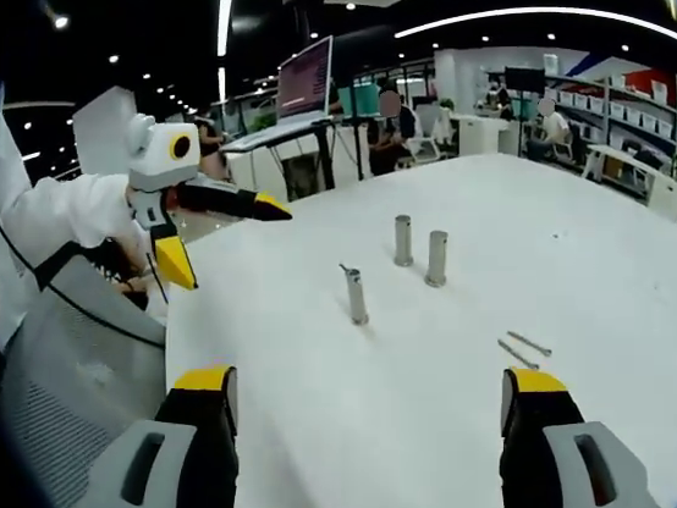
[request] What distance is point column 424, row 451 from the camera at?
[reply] 5.4 inches
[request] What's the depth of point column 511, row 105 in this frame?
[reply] 111.9 inches
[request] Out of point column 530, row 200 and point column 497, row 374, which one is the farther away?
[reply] Point column 530, row 200
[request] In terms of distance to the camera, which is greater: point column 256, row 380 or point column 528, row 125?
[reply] Point column 528, row 125
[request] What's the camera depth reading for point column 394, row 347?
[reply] 8.9 inches
